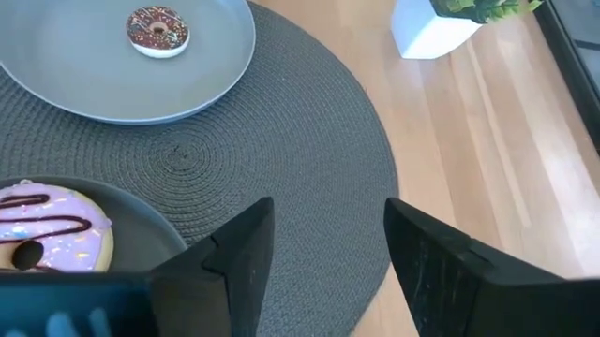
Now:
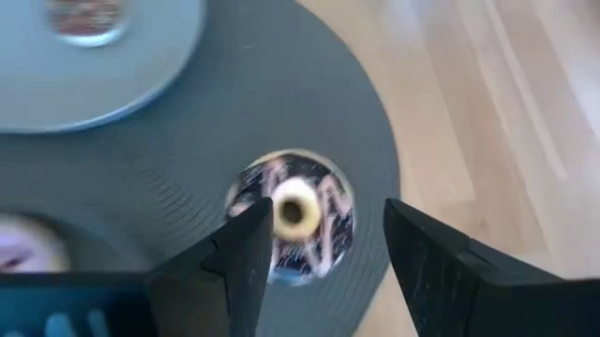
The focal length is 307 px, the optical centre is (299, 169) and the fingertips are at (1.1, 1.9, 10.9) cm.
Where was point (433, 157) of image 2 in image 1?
[426, 194]
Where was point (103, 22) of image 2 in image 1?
[171, 41]
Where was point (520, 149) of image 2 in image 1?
[496, 197]
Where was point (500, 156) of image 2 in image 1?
[479, 201]
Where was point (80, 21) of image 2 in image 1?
[152, 36]
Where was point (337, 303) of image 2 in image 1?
[338, 305]
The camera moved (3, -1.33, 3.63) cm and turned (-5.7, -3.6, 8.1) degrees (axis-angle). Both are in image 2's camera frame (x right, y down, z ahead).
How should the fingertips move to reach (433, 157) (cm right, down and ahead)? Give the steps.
Match in image 1: (426, 194)
Lens distortion: small
With the camera's turn undone = (426, 194) rotated by (5.7, 3.6, -8.1) degrees = (449, 144)
Shift in x = 449 - 433 = 16 px
Pixels from centre = 449 - 299 = 150 px
Depth = (focal length * move right - pixels from centre * move ahead) / shift = (307 * 3 - 150 * 3.63) / 16 = (921 - 544.5) / 16 = 376.5 / 16 = 23.5 cm
Right of the camera = (x - centre x) * depth / focal length = (433 - 299) * 23.5 / 307 = 10.3 cm
Down from the camera = (y - centre y) * depth / focal length = (157 - 169) * 23.5 / 307 = -0.9 cm
From the fingertips = (right, down, depth) - fingertips = (10.3, -0.9, 23.5) - (1.1, 1.9, 10.9) = (9.2, -2.8, 12.6) cm
Between the fingers? no
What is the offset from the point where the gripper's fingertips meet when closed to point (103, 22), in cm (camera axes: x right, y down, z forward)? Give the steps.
Match in image 1: (171, 41)
Lens distortion: small
With the camera's turn undone = (171, 41) rotated by (5.7, 3.6, -8.1) degrees = (169, 26)
Shift in x = 169 - 103 = 66 px
Pixels from centre = 169 - 299 = -130 px
Depth = (focal length * move right - pixels from centre * move ahead) / shift = (307 * 3 - (-130) * 3.63) / 66 = (921 - (-471.9)) / 66 = 1392.9 / 66 = 21.1 cm
Right of the camera: about -13.6 cm
Down from the camera: about -10.2 cm
From the fingertips = (right, down, depth) - fingertips = (-13.6, -10.2, 21.1) - (1.1, 1.9, 10.9) = (-14.7, -12.1, 10.2) cm
Between the fingers? no
